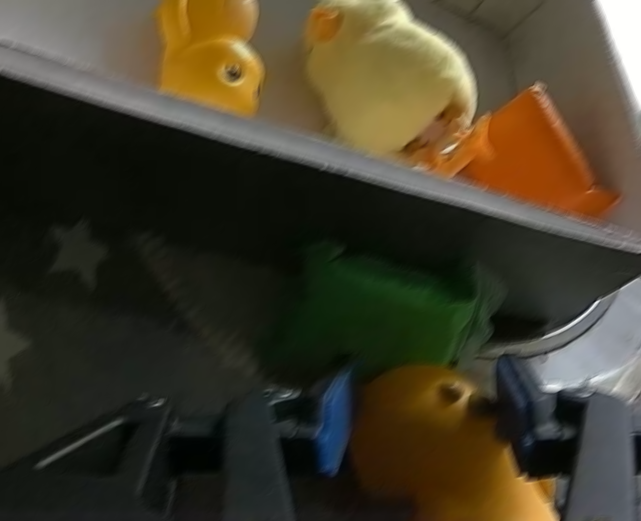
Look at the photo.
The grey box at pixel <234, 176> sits 14.9 centimeters from the camera.
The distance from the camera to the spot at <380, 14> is 20.4 centimeters.
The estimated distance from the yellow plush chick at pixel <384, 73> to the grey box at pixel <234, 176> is 7.9 centimeters.
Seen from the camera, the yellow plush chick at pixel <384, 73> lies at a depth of 19.7 centimeters.
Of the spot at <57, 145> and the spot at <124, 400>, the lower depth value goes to the spot at <57, 145>.
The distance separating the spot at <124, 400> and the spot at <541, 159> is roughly 18.0 centimeters.
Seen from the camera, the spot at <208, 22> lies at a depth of 18.9 centimeters.
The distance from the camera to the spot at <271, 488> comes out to 7.5 centimeters.
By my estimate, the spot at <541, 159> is 22.4 centimeters from the camera.
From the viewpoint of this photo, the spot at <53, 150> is 14.4 centimeters away.
